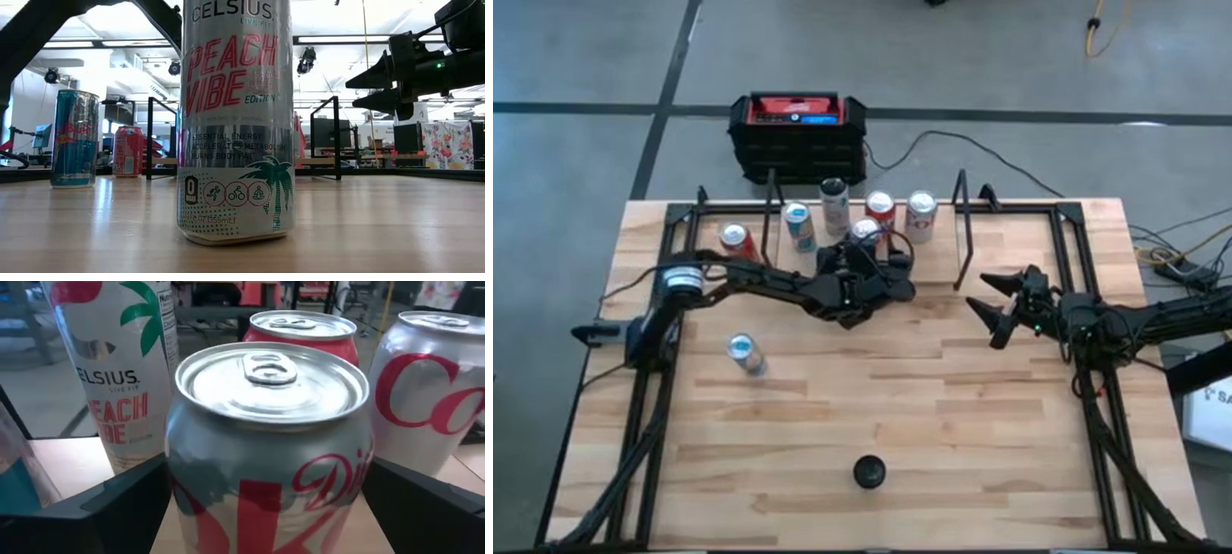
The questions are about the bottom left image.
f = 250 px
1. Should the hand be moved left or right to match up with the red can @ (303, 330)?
Easy: right.
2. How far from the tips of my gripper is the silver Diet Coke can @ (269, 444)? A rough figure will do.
That's about 0.05 m.
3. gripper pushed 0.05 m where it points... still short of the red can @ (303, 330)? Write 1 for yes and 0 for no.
0
